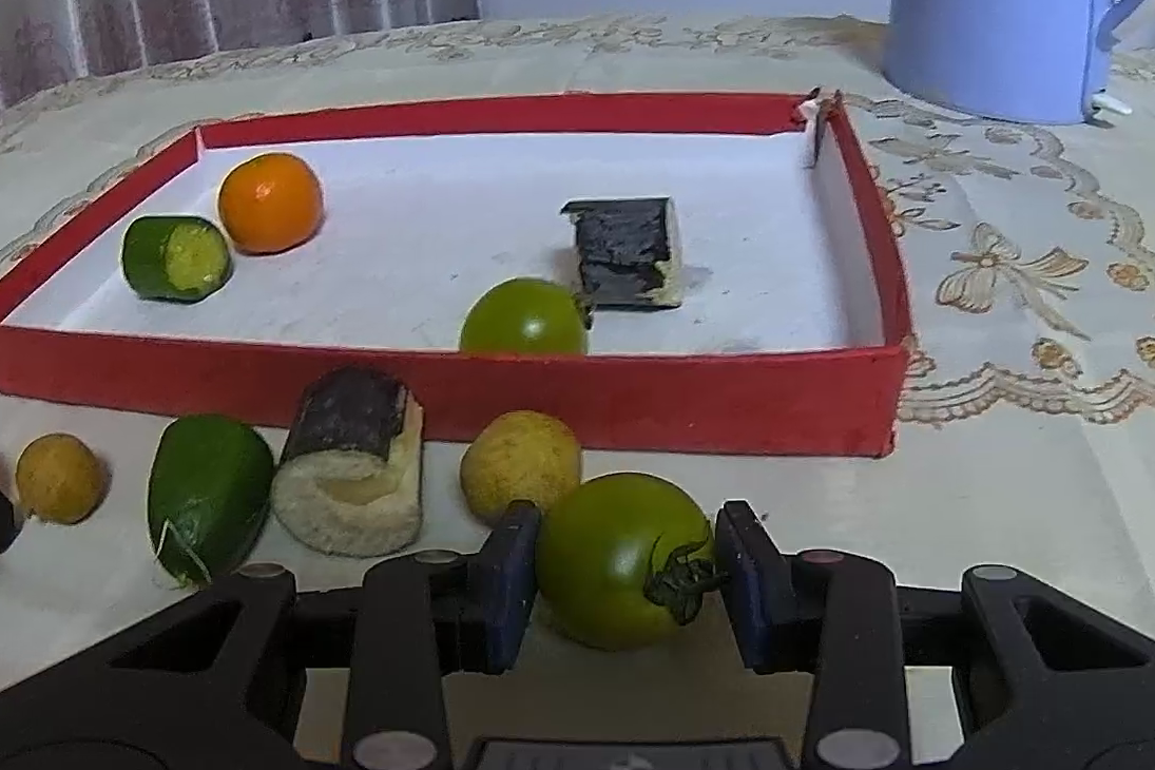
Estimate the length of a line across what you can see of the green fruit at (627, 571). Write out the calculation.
True span ≈ 3.0 cm
Edges: (604, 476), (645, 645)
Span in the image = √((645 - 604)² + (645 - 476)²) = 174 px
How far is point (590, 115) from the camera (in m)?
0.344
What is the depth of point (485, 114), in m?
0.348
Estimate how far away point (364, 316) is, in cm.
26.1
